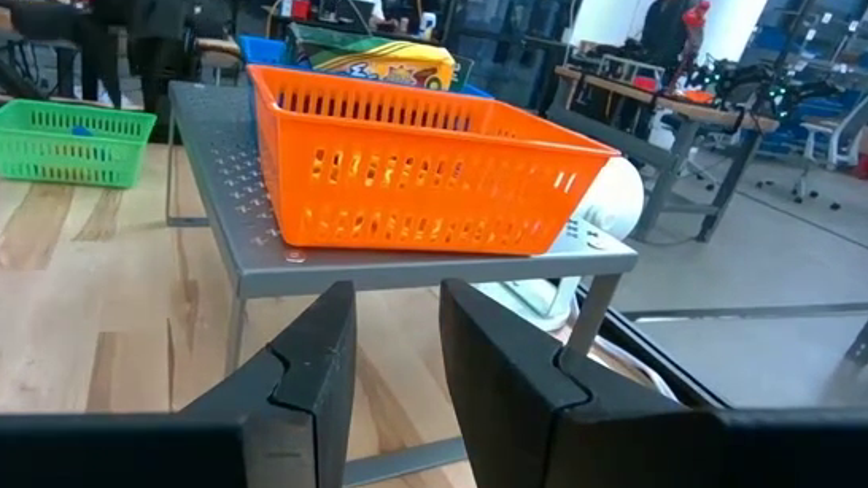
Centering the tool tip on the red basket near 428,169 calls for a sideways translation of 1.7 cm to the right.
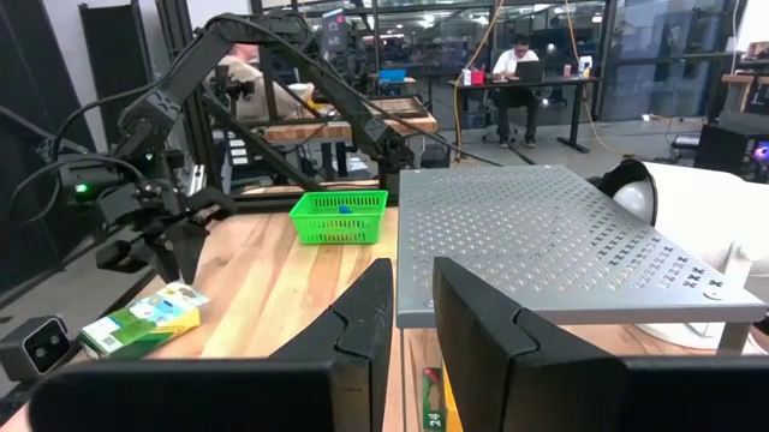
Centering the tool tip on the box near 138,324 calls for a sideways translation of 27.4 cm to the left.
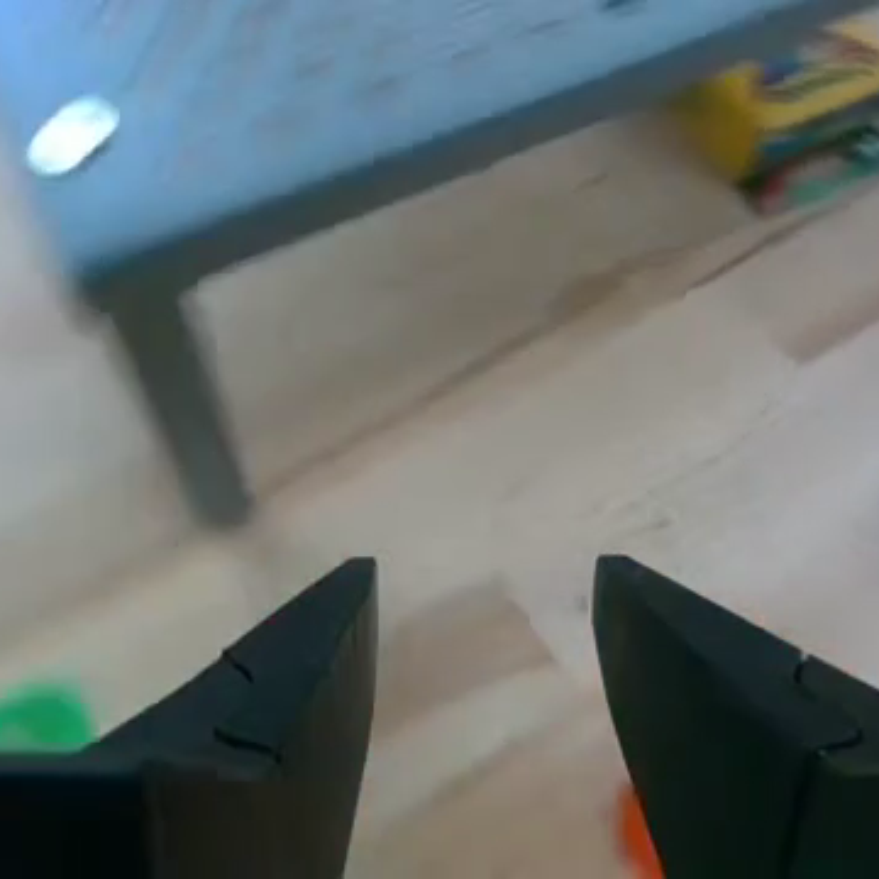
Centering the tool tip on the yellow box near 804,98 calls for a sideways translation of 12.6 cm to the right.
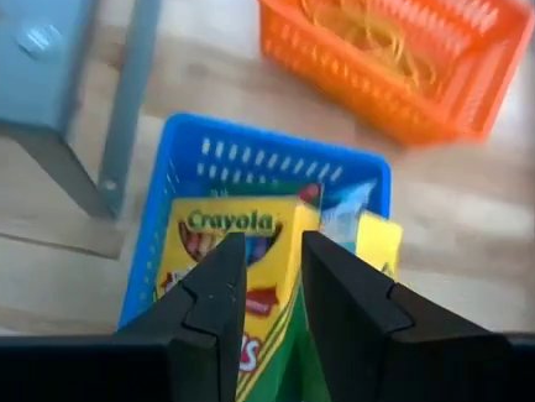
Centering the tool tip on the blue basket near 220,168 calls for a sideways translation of 2.3 cm to the left.
